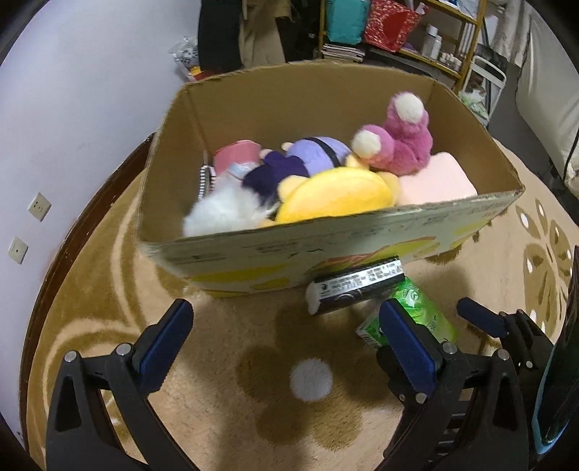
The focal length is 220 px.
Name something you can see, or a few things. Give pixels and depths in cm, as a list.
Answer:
- white fluffy toy [224, 213]: 12.2 cm
- pink plush bear [402, 141]: 13.0 cm
- pale pink cushion [434, 181]: 14.9 cm
- cardboard box [325, 250]: 10.0 cm
- yellow plush [339, 194]: 12.7 cm
- tan patterned carpet [224, 347]: 15.0 cm

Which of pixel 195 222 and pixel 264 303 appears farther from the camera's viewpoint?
pixel 264 303

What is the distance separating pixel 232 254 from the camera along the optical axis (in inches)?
3.44

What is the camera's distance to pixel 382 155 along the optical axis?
13.4 centimetres

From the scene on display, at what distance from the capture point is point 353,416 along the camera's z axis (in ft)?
0.406

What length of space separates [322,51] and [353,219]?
1085 millimetres

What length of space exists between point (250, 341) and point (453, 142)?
0.253 metres

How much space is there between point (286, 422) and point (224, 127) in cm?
25.0

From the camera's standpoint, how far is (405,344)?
0.247 feet

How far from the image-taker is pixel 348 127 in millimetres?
203

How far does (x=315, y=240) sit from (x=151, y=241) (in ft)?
0.233

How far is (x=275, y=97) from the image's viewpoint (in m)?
0.163

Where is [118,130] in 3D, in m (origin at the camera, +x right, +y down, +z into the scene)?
(-0.724, -0.460, 0.678)

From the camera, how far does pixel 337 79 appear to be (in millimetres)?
152

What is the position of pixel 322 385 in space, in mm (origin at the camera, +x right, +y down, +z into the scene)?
(27, 110, 138)

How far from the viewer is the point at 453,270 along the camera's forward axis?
178 mm

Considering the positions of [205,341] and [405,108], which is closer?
[405,108]

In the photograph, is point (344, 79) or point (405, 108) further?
point (344, 79)
